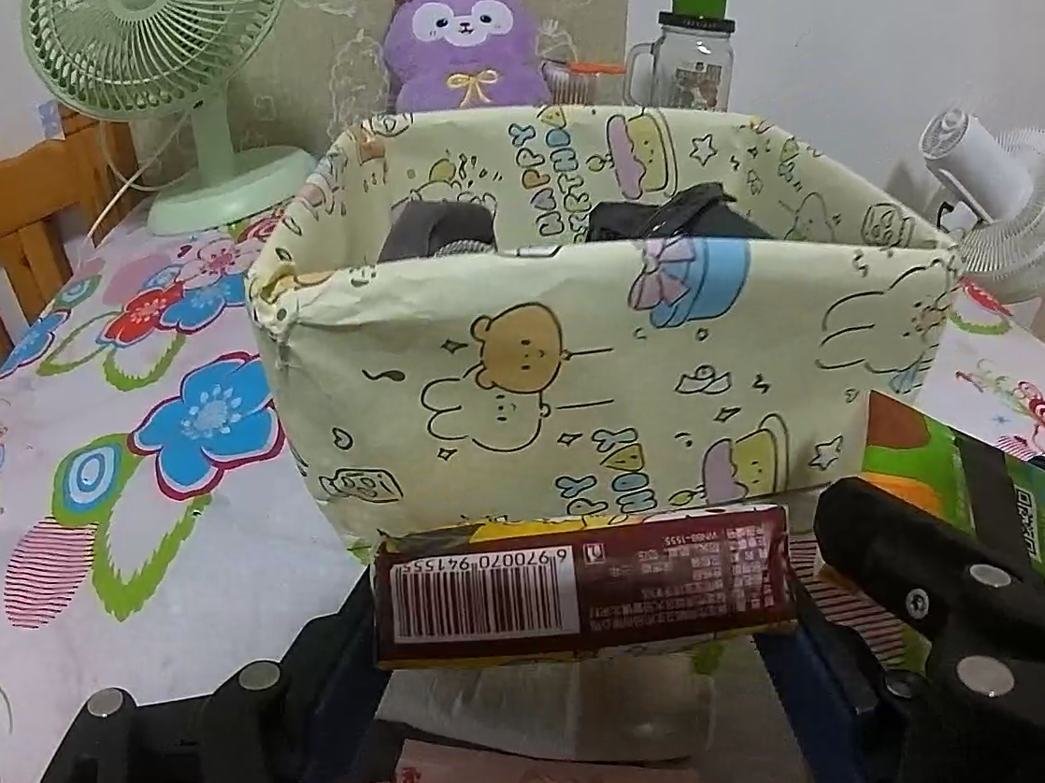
> What does the dark red packet at (583, 587) measure across? Use cm. A rough figure will do. Don't use digits.
Two centimetres.
> When you look at this photo, can you tell me which of the two, the yellow cartoon-print bin at (602, 358) or the flowered tablecloth at (135, 507), is positioned farther away from the camera that took it?
The flowered tablecloth.
> From the camera's point of view, is the dark red packet at (583, 587) or the pale folded cloth at (555, 708) farther away?
The pale folded cloth.
